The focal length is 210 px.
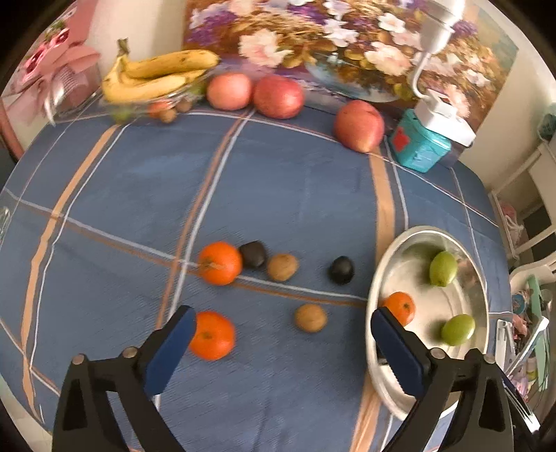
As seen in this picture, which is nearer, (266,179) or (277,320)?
(277,320)

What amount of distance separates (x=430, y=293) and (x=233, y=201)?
0.266 m

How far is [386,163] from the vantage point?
290 millimetres

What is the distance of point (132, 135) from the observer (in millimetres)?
238

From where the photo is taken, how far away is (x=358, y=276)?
0.210 m

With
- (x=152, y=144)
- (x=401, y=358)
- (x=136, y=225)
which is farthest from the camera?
(x=152, y=144)

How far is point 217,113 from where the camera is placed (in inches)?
10.77

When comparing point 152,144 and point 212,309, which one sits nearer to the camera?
point 212,309

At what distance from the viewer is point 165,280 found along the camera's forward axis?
17.7 centimetres

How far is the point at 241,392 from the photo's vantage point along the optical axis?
150 mm

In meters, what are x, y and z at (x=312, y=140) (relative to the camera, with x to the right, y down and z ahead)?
(0.045, -0.148, 0.277)

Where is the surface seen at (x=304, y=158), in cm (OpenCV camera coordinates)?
(3.0, -11.1, 25.8)

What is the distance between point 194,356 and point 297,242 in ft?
0.481

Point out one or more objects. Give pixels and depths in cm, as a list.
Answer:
- blue plaid desk (278, 181): 23.7 cm
- bowl (379, 271): 18.1 cm
- brown fruit (310, 317): 16.8 cm

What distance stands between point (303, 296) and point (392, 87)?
36.3cm

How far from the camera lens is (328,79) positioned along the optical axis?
27.3 cm

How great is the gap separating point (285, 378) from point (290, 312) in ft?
0.206

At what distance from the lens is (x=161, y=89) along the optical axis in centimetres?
20.6
